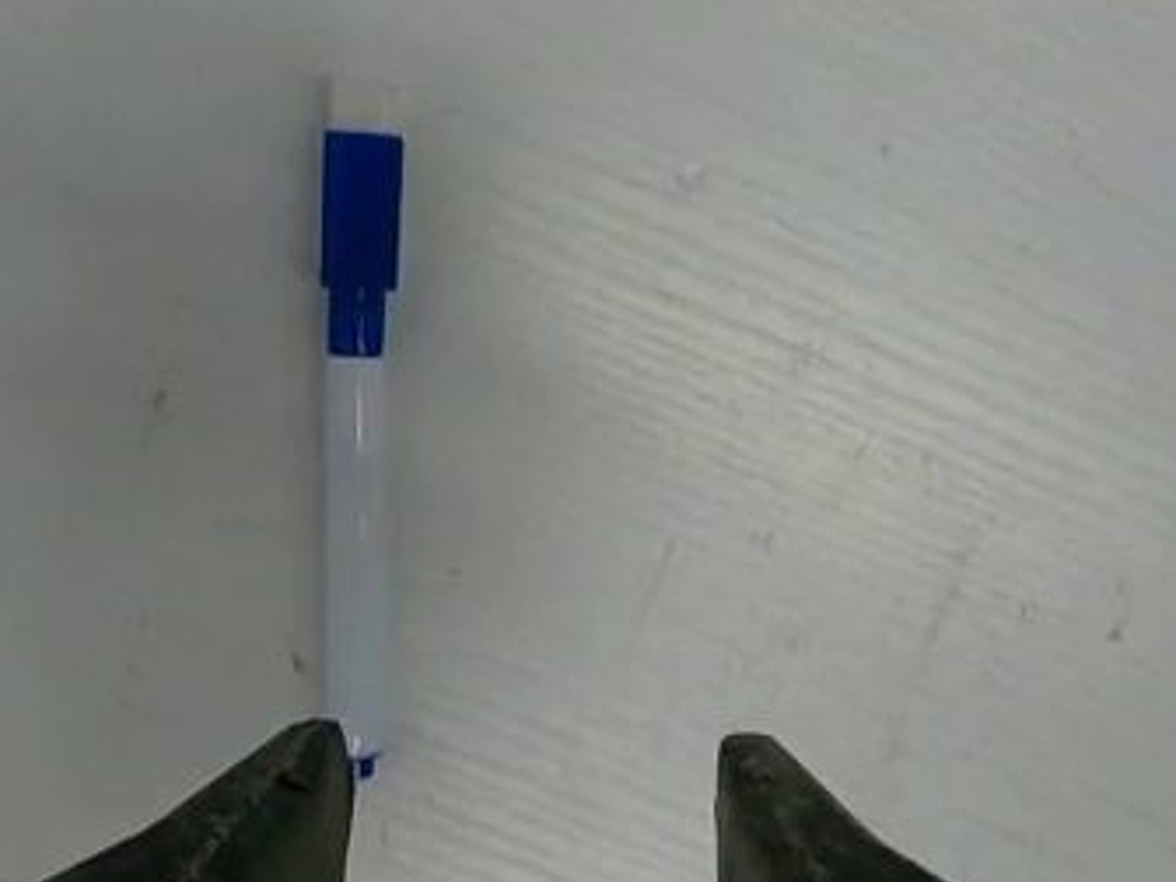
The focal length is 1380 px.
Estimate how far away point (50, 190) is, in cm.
21.1
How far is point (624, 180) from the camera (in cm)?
21.8
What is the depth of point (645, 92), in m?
0.21
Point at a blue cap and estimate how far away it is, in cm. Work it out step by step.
Position in the image: (365, 166)
Endpoints: (355, 356), (365, 132)
Span in pixels = sqrt((365 - 355)**2 + (356 - 132)**2) = 224 px
Real span ~ 3.3 cm
Depth = focal length * real span / span in pixels = 1380 * 3.3 / 224 = 20.3 cm
